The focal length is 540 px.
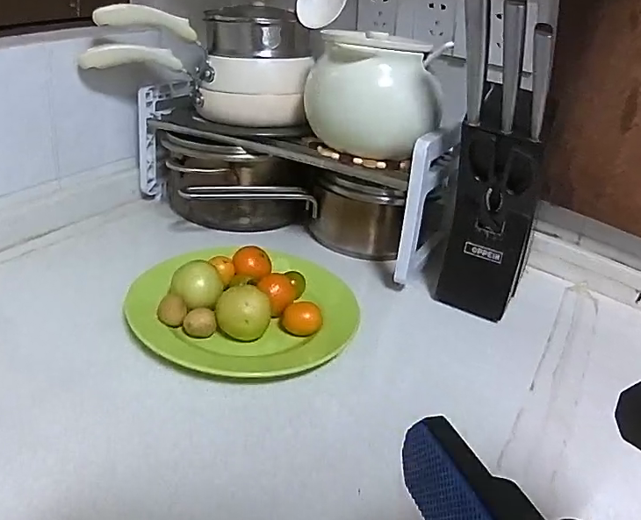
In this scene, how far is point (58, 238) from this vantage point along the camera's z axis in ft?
2.038

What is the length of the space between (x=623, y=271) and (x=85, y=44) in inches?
29.72

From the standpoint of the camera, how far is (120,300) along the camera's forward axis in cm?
51.8

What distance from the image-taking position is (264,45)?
626 mm

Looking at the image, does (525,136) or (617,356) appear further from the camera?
(617,356)

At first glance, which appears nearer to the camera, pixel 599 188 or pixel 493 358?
pixel 493 358

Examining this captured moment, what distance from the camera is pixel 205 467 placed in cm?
34.7

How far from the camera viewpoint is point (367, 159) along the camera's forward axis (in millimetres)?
580

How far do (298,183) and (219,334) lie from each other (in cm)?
27.6

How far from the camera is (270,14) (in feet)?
2.060

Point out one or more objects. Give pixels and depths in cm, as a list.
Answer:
- piled fruits (241, 295): 46.2 cm
- green plate (327, 348): 46.3 cm

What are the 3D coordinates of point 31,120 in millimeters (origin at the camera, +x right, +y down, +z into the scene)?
(-342, -174, 571)

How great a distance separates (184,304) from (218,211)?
8.98 inches

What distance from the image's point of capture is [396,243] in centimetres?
65.9

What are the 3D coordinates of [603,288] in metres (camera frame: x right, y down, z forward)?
(0.387, 0.035, 0.657)

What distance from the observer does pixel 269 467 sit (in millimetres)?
357

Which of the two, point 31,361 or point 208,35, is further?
point 208,35

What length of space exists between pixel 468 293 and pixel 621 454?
24.1cm
